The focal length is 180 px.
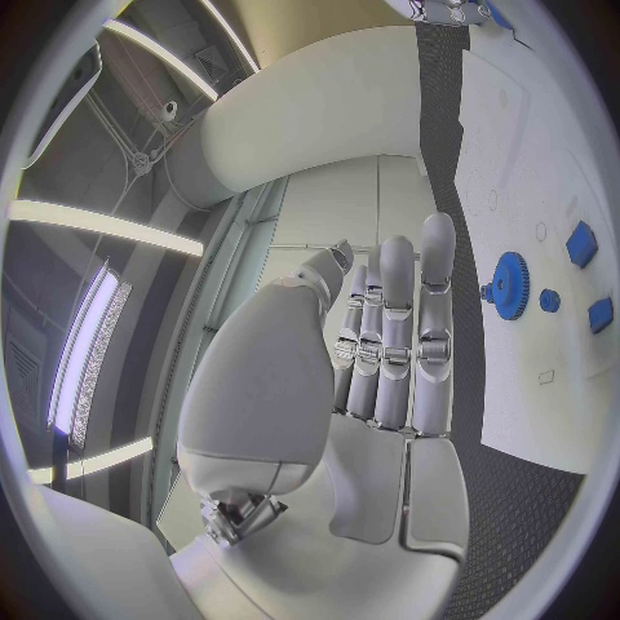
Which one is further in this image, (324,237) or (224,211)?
(224,211)

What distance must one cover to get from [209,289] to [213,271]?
0.547ft

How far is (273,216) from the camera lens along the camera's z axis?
181.0cm

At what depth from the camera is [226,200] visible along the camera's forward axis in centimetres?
175.8

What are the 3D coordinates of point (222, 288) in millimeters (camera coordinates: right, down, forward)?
(-1000, -202, 1786)

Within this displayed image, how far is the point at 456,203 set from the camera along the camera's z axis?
10.40 inches

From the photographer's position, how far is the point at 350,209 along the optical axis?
1.157 metres

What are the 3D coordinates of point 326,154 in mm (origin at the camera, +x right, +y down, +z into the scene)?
(97, -897, 1054)

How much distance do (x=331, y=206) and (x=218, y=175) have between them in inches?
42.10

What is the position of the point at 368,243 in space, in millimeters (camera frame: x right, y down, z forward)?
(358, -346, 1046)

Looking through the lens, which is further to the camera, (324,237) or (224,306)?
(224,306)

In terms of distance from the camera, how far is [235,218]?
1835 millimetres

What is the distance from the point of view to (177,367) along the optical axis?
4.940 ft

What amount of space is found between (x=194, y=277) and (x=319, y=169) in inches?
59.14

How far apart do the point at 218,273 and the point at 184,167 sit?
99.1 cm

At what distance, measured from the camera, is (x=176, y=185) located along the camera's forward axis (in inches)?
53.33

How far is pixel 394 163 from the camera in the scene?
1140 mm

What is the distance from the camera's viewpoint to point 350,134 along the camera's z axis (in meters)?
0.906

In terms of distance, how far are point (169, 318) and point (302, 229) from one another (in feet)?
5.276

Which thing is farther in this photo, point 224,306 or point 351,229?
point 224,306

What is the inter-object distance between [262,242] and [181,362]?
1.380m
